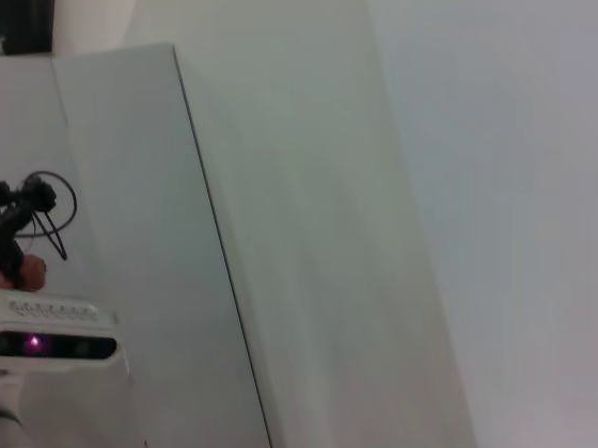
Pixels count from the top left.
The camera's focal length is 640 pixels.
- the spot at 206,321 depth estimate: 180 centimetres
- d(the spot at 213,85, the spot at 403,330): 84 centimetres
- the spot at 283,324 or the spot at 403,330 in front: the spot at 403,330
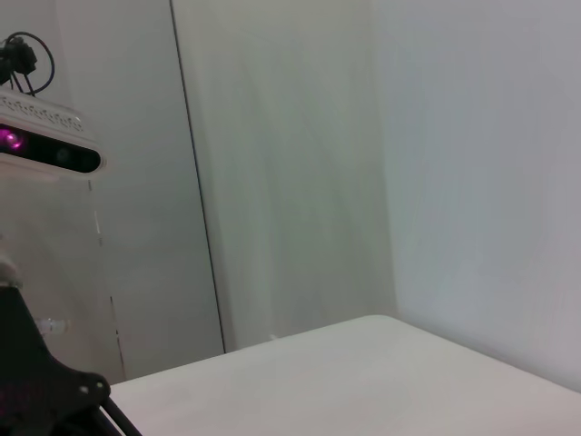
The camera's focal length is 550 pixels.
- the spot at 304,299 depth estimate: 129 centimetres
- d(the spot at 535,362, the spot at 304,299): 73 centimetres
- the spot at 333,356 or the spot at 75,203 in front: the spot at 333,356
